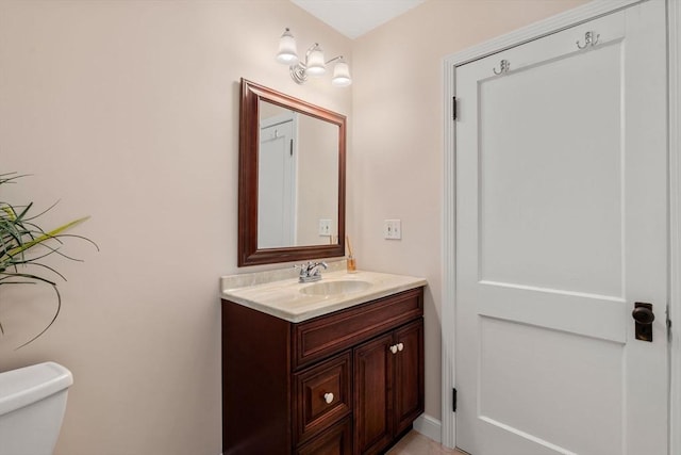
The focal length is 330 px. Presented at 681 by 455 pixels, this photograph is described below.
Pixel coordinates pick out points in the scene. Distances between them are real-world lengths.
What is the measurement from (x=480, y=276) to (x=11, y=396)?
1784 mm

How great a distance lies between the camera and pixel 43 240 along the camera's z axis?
1.05m

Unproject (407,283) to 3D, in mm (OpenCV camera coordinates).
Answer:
(353, 299, 1739)

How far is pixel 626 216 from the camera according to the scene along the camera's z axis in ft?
4.21

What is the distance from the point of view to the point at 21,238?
42.0 inches

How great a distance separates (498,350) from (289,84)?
1.79 m

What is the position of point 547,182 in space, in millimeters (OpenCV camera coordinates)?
(925, -200, 1465)

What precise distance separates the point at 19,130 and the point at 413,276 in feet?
6.00

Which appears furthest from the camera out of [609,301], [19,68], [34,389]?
[609,301]

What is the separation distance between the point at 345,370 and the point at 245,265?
70 cm

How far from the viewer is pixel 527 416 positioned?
1523 millimetres

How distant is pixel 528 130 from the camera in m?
1.51

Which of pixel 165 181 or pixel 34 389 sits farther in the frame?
pixel 165 181

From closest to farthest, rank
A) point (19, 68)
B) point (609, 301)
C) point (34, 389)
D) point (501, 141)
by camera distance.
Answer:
point (34, 389) < point (19, 68) < point (609, 301) < point (501, 141)

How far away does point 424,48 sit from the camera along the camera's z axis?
1.89 meters

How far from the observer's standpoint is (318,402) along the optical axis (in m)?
1.31

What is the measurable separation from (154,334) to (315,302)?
0.69 meters

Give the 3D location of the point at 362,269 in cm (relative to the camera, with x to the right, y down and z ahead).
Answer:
(15, 28, 223)

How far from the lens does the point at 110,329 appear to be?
4.12ft

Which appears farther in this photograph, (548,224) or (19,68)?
(548,224)

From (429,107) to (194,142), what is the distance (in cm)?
127

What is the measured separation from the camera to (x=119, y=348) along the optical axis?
1.28 metres

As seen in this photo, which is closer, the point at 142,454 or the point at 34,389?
the point at 34,389
